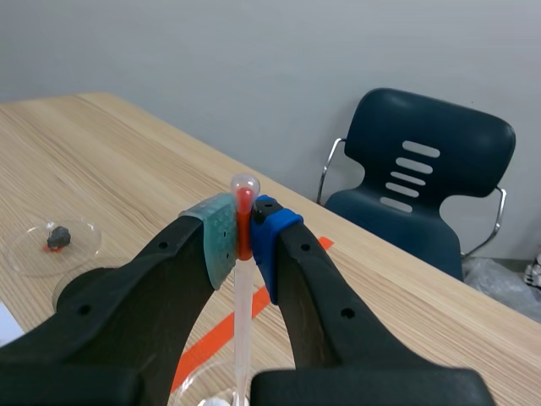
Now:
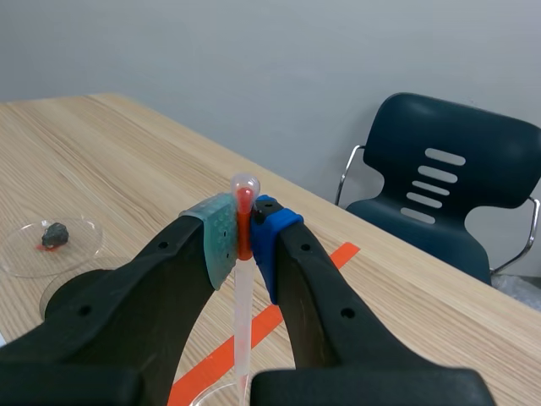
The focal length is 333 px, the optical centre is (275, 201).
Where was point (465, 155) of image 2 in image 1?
[440, 147]
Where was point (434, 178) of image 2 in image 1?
[411, 169]
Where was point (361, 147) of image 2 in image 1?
[342, 140]
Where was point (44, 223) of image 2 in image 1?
[48, 226]
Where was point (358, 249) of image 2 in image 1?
[332, 243]
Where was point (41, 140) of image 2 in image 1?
[35, 143]
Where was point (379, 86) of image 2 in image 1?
[360, 81]
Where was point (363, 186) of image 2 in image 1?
[345, 177]
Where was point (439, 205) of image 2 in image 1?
[416, 194]
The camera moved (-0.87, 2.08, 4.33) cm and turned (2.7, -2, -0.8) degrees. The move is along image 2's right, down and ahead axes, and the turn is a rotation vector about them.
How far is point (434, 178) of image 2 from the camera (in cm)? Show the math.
Match in image 1: (411, 169)
Lens distortion: small
With the camera's turn undone = (411, 169) rotated by (-2.7, 2, 0.8) degrees = (425, 186)
Disparity in x = 425 - 434 = -9 px, too small to triangulate
Depth by eye: about 94.1 cm
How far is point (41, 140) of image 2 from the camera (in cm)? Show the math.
Match in image 1: (35, 143)
Lens distortion: small
With the camera's turn undone = (35, 143) rotated by (-2.7, 2, 0.8) degrees = (55, 157)
Disparity in y = 157 - 140 = 17 px
Pixels from centre = 157 - 201 = -44 px
Depth = (focal length * move down - pixels from centre * move ahead) / disparity = (333 * 2.08 - (-44) * 4.33) / 17 = (692.64 - (-190.52)) / 17 = 883.16 / 17 = 52.0 cm
